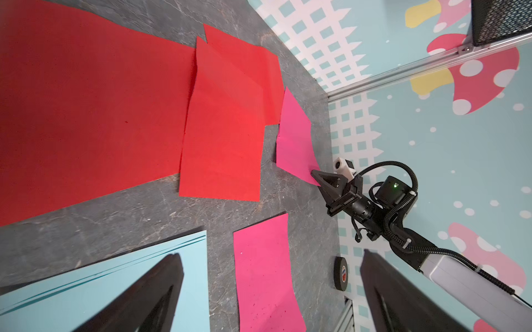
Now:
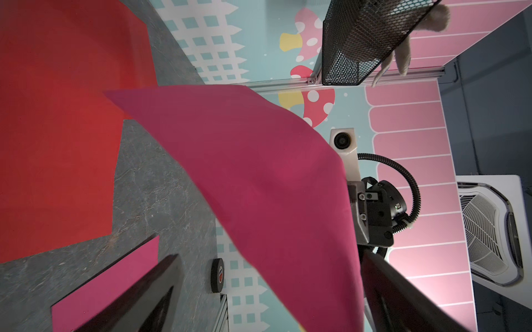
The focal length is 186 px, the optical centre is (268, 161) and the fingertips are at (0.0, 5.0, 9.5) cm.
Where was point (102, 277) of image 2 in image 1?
[254, 227]
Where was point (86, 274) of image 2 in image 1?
[247, 222]
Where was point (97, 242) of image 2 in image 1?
[252, 204]
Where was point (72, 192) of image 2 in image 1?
[240, 169]
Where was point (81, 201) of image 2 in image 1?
[244, 176]
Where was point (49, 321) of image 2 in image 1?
[232, 240]
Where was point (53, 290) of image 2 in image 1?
[234, 224]
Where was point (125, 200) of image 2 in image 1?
[266, 181]
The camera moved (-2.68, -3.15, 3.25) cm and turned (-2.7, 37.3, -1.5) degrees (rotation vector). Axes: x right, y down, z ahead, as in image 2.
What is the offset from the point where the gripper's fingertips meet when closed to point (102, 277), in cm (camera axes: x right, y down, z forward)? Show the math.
Same point in image 1: (254, 227)
Lens distortion: small
With the camera's turn undone = (254, 227) rotated by (2.7, -37.3, 1.5) degrees = (102, 235)
Shift in y = 235 − 277 = -42 px
Pixels from centre = 235 − 161 = 74 px
Depth = (focal length × move down − pixels from centre × move ahead) / shift = (186 × (-3.15) − 74 × 3.25) / (-42) = (-585.9 − 240.5) / (-42) = -826.4 / (-42) = 19.7 cm
Right of the camera ≈ -17.7 cm
Down from the camera ≈ 11.6 cm
From the fingertips = (right, down, depth) − fingertips = (-17.7, 11.6, 19.7) − (0.0, 5.0, 9.5) = (-17.7, 6.6, 10.2) cm
Is that point where the fingertips would close? no
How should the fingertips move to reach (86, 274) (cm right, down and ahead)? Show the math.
Same point in image 1: (247, 222)
Lens distortion: small
With the camera's turn undone = (247, 222) rotated by (2.7, -37.3, 1.5) degrees = (90, 230)
Shift in y = 230 − 274 = -44 px
Pixels from centre = 230 − 161 = 69 px
Depth = (focal length × move down − pixels from centre × move ahead) / shift = (186 × (-3.15) − 69 × 3.25) / (-44) = (-585.9 − 224.25) / (-44) = -810.15 / (-44) = 18.4 cm
Right of the camera ≈ -18.1 cm
Down from the camera ≈ 10.6 cm
From the fingertips = (right, down, depth) − fingertips = (-18.1, 10.6, 18.4) − (0.0, 5.0, 9.5) = (-18.1, 5.6, 8.9) cm
Is that point where the fingertips would close? no
